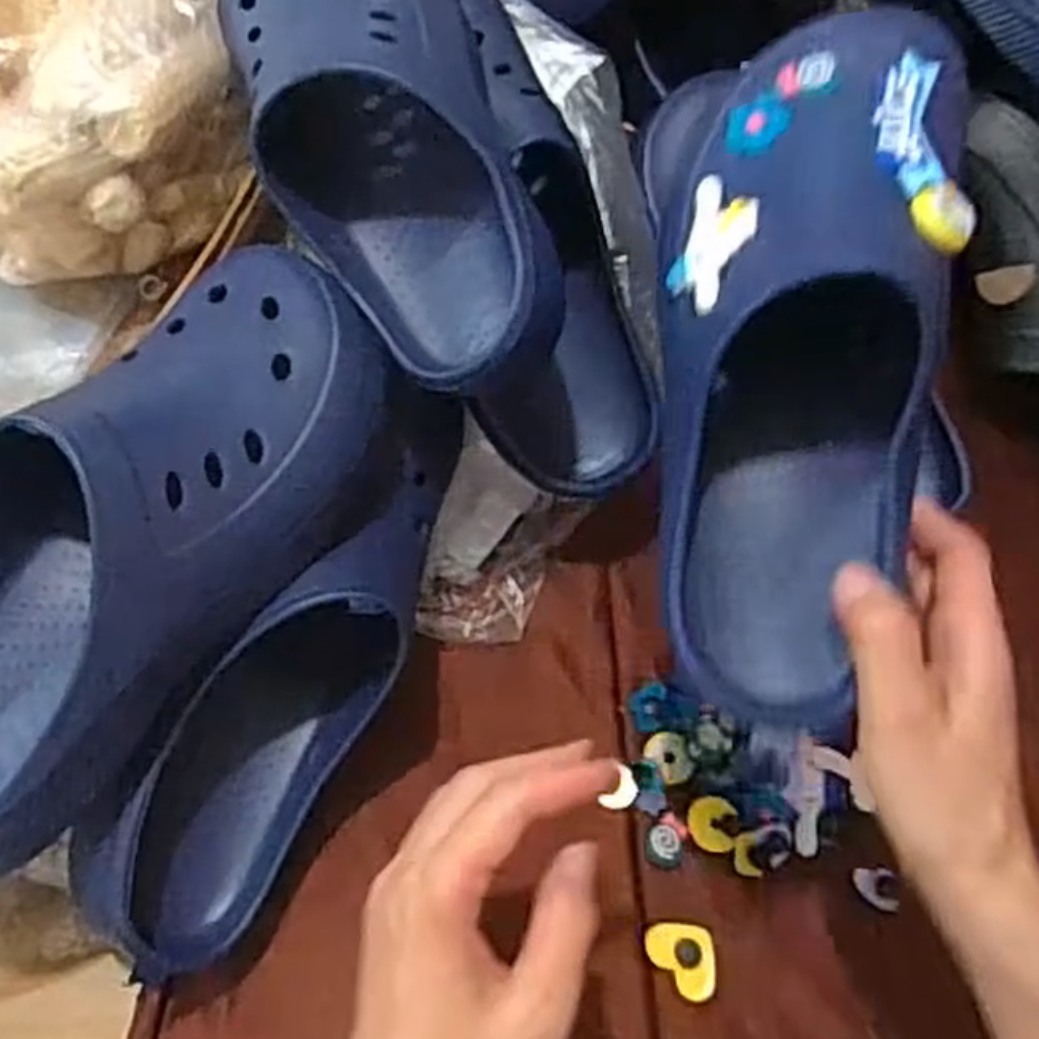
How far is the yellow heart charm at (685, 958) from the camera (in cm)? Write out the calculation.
Edge pixels: (688, 923), (688, 1003)
Actual size ≈ 3.6 cm
Size in the image = 1003 - 923 = 80 px
Focal length ≈ 1050 px
Depth = focal length × actual size / size in the image = 1050 × 3.6 / 80 = 47.2 cm
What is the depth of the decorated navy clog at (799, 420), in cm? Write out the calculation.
Edge pixels: (885, 9), (736, 723)
Actual size ≈ 27.5 cm
Size in the image = √((885 - 736)² + (723 - 9)²) = 729 px
Depth = focal length × actual size / size in the image = 1050 × 27.5 / 729 = 39.6 cm
